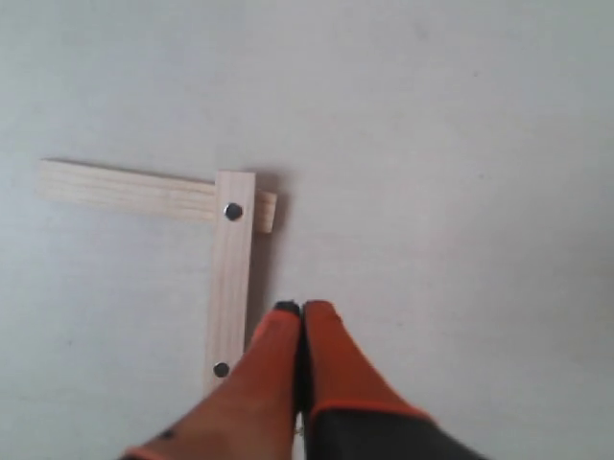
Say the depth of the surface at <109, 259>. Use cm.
22.6 centimetres

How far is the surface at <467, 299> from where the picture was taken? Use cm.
22.4 centimetres

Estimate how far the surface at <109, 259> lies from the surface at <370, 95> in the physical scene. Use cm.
14.5 centimetres

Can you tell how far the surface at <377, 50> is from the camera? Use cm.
21.6 centimetres

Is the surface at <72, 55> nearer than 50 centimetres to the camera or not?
yes

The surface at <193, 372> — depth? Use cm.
22.9 centimetres

